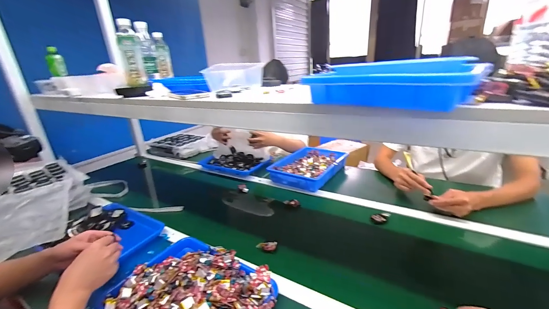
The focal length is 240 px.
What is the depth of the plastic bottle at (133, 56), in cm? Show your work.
Opposite edges: (121, 18), (138, 86)
True size ≈ 22.5 cm
Size in pixels = √((138 - 121)² + (86 - 18)²) = 70 px
Depth = focal length × true size / size in pixels = 240 × 22.5 / 70 = 77.1 cm
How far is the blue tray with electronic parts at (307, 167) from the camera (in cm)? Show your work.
Opposite edges: (266, 170), (348, 154)
True size ≈ 39.4 cm
Size in pixels = √((348 - 266)² + (170 - 154)²) = 84 px
Depth = focal length × true size / size in pixels = 240 × 39.4 / 84 = 112.6 cm
